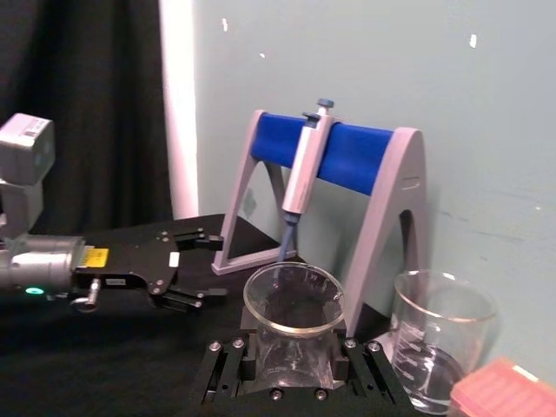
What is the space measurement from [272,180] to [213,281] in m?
0.199

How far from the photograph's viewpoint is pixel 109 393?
347 millimetres

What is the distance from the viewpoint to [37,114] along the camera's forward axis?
2.668ft

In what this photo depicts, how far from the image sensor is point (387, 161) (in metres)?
0.328

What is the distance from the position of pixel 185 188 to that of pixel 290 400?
40.82 inches

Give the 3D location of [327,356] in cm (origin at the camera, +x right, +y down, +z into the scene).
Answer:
(2.1, 6.1, 14.0)

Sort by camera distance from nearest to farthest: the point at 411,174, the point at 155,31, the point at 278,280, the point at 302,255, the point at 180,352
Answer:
the point at 278,280 < the point at 411,174 < the point at 180,352 < the point at 302,255 < the point at 155,31

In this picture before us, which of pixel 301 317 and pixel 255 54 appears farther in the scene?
pixel 255 54

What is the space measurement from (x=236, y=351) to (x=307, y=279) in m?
0.047

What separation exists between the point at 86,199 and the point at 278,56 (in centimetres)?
62.8

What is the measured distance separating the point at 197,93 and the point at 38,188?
798 mm

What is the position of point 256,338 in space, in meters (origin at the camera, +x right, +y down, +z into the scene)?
(-0.008, 0.054, 0.141)

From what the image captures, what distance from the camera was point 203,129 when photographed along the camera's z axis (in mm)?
1013

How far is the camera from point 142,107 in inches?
37.13

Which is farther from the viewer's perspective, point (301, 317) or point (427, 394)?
point (427, 394)

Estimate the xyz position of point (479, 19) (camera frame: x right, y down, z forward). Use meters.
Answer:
(0.204, -0.190, 0.340)

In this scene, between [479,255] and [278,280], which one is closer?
[278,280]

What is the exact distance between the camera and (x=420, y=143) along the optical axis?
32.6cm

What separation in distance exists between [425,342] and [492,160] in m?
0.195

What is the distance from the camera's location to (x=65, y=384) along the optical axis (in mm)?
355

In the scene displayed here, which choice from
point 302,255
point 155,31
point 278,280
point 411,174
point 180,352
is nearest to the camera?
point 278,280

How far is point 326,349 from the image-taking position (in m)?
0.140

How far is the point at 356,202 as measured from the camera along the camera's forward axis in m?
0.523
